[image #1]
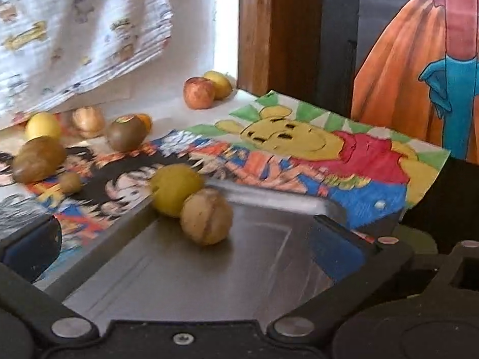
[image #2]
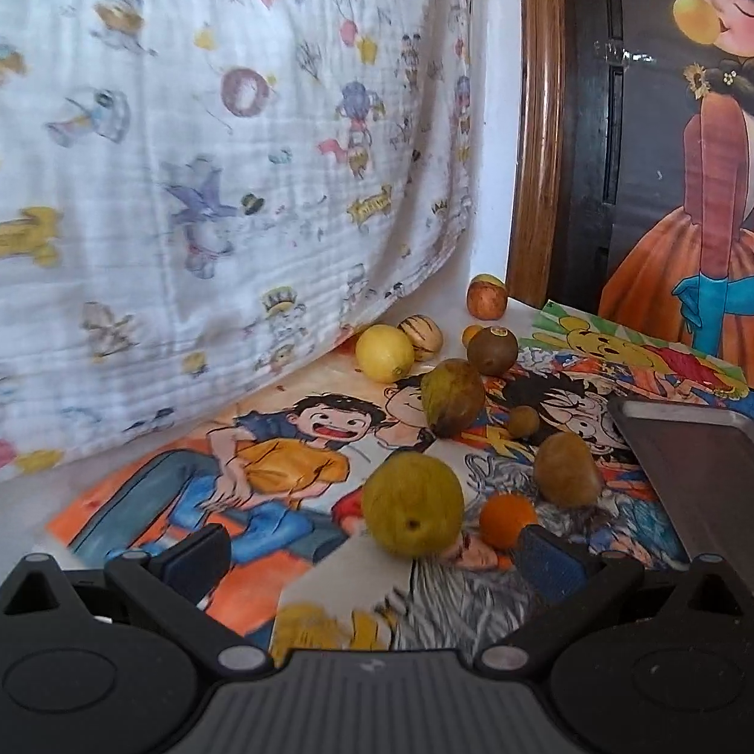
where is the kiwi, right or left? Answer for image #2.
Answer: Right
